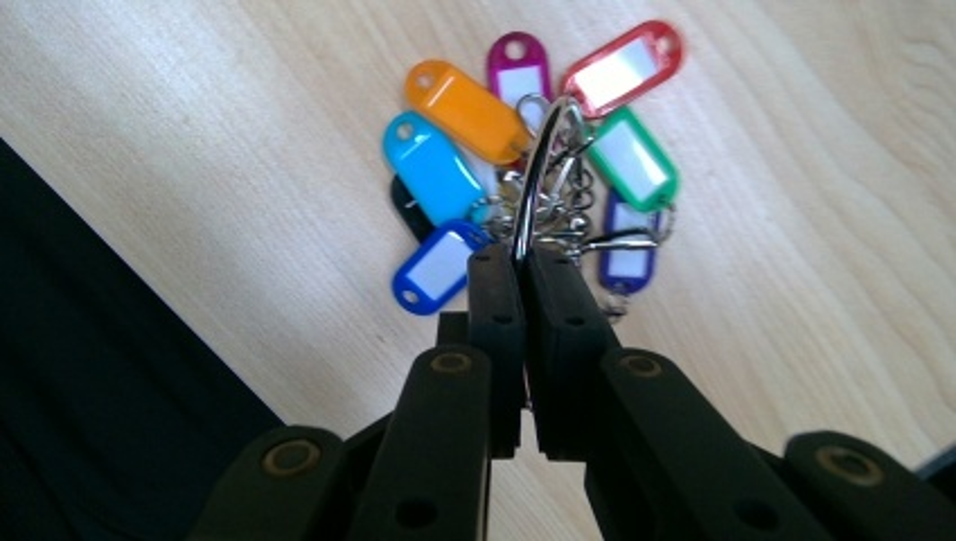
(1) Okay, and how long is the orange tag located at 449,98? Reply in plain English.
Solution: Best guess, 1.9 in.
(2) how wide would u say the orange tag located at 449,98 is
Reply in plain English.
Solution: I'd say 0.8 in.
